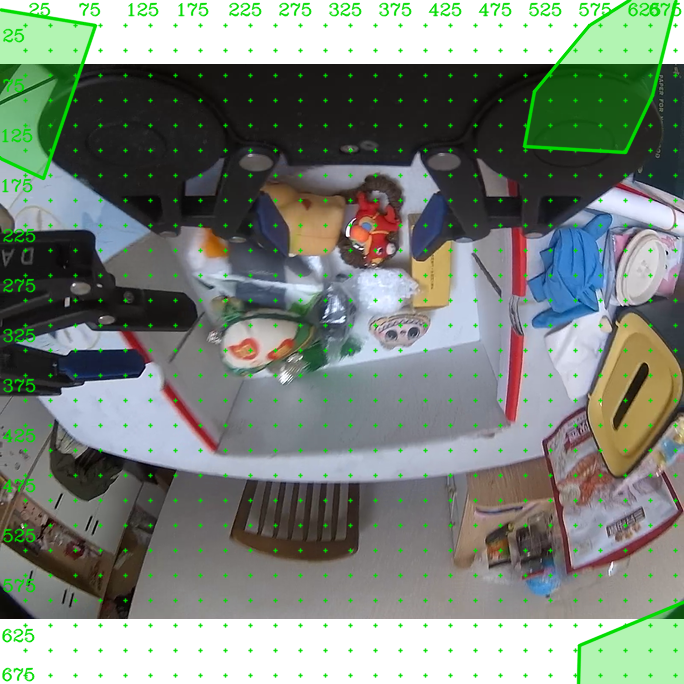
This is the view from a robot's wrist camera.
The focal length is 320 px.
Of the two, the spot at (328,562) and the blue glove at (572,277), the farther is the spot at (328,562).
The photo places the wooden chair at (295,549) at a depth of 84 cm.
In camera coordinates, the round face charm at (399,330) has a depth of 26 cm.
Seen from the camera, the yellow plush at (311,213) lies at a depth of 19 cm.
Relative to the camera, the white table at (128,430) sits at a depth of 50 cm.
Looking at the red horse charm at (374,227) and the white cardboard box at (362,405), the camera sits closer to the red horse charm.
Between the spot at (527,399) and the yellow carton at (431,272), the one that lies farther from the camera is the spot at (527,399).
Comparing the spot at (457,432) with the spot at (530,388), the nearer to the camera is the spot at (457,432).
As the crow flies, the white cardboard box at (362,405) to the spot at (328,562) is 94 cm.
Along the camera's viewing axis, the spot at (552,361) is 31 cm out.
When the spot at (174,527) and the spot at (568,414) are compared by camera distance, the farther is the spot at (174,527).
